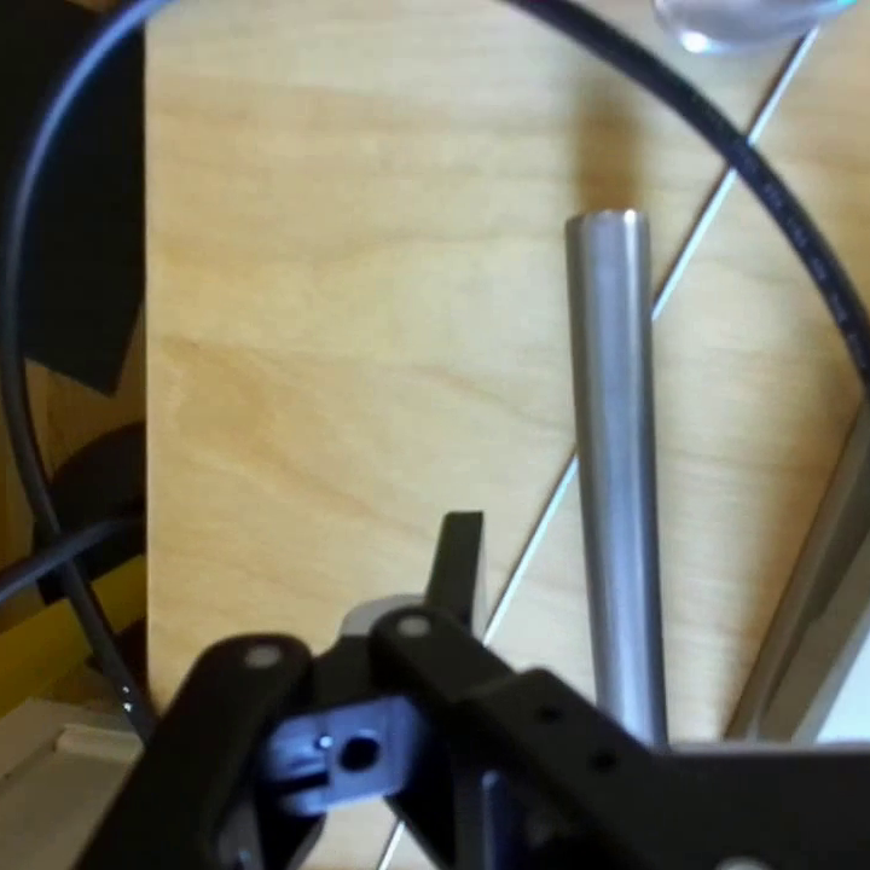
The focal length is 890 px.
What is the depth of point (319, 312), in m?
0.250
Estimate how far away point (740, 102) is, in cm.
23.0
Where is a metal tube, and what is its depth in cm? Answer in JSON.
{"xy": [605, 233], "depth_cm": 22.1}
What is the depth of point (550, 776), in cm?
8.4
